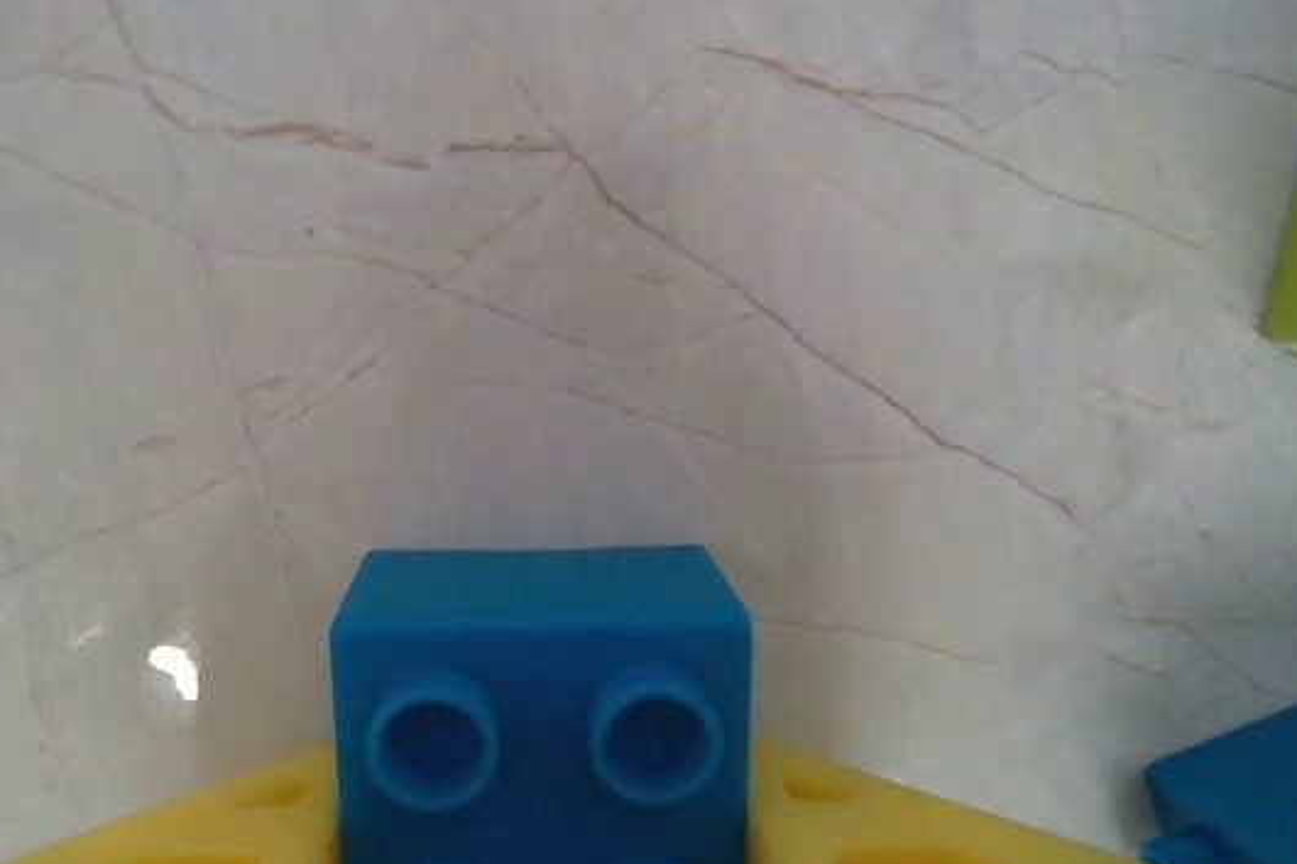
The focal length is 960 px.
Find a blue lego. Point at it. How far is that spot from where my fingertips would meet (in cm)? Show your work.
Where the fingertips would meet: pixel (542, 792), depth ≈ 9.3 cm
Blue lego: pixel (544, 706), depth ≈ 7.1 cm
Forward = object depth − fingertip depth = 7.1 − 9.3 = -2.2 cm
Right of the fingertips ≈ 0.0 cm
Down from the fingertips ≈ -1.5 cm
Straight-line distance = √(forward² + right² + down²) = √((-2.2)² + 0.0² + (-1.5)²) = 2.7 cm
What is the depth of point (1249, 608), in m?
0.09
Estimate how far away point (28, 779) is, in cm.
9.2
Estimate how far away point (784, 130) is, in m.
0.08
